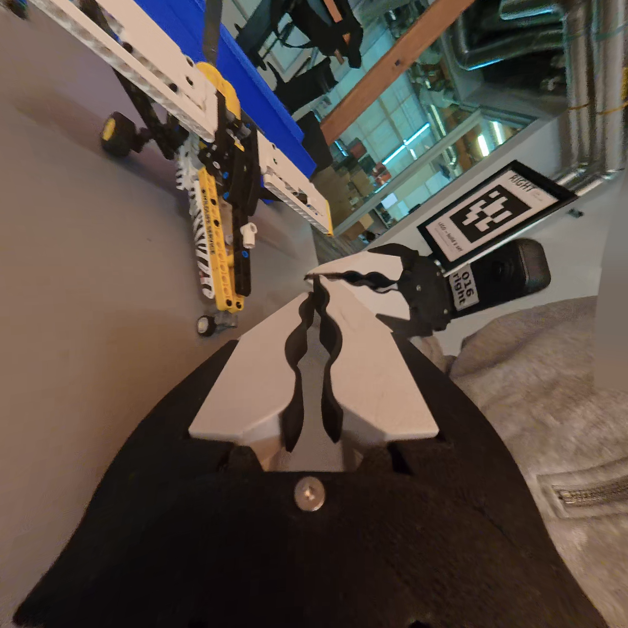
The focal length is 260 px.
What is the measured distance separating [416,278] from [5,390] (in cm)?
27.0

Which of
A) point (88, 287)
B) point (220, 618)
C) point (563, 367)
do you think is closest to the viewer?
point (220, 618)

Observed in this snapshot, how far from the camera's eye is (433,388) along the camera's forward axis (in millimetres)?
77

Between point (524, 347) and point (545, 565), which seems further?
point (524, 347)

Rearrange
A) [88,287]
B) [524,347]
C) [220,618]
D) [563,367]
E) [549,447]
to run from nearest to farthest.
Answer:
[220,618], [88,287], [549,447], [563,367], [524,347]

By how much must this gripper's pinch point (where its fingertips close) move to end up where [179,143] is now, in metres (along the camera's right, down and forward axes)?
(-0.103, -0.116, 0.049)

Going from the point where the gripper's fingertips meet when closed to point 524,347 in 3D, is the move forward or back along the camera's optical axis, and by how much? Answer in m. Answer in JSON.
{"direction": "forward", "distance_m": 0.134}

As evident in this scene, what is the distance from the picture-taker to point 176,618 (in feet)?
0.121

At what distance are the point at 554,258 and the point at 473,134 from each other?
7.339ft

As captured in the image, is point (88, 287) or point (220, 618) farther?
point (88, 287)

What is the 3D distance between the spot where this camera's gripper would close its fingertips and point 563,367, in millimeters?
251

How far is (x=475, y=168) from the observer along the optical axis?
2734 mm

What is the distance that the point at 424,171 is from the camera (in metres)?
3.992

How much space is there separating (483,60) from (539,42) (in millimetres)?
636

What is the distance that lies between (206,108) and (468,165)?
4.646 metres

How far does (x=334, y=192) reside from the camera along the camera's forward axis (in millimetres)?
4461

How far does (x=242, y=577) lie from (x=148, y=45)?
231mm

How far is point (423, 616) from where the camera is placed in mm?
37

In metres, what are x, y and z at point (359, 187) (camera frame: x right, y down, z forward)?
(0.824, -2.294, 4.794)

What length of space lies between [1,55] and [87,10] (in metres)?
0.131

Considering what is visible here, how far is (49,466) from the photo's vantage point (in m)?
0.098

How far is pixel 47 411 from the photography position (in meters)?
0.106

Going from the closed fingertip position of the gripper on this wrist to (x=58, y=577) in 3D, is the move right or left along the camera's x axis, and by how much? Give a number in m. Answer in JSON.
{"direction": "left", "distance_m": 0.042}

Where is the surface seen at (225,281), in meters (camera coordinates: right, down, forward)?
(-0.059, -0.022, 0.175)

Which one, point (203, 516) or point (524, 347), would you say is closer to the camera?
point (203, 516)

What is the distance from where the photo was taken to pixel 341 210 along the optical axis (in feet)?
14.959

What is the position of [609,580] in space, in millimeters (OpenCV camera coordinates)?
(167, 151, 149)
